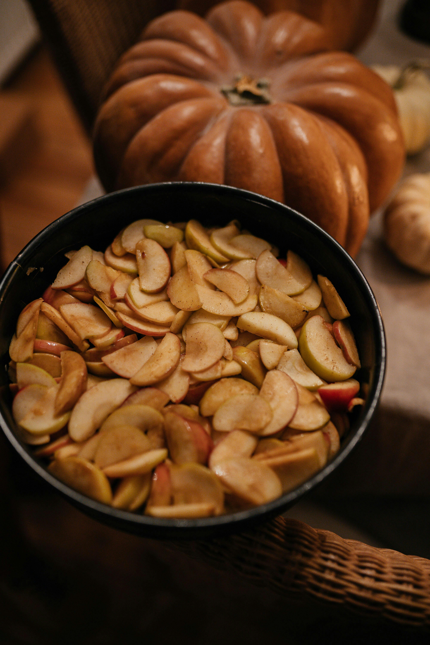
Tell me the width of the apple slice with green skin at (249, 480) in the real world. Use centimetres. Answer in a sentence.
It measures about 2.9cm.
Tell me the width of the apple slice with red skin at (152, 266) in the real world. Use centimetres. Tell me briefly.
Around 2.8cm, I'd say.
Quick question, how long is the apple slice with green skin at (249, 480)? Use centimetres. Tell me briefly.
Looks like 5.0cm.
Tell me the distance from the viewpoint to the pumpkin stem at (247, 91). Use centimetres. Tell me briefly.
Looks like 63.4cm.
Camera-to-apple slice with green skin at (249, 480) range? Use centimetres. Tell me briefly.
About 42.6cm from the camera.
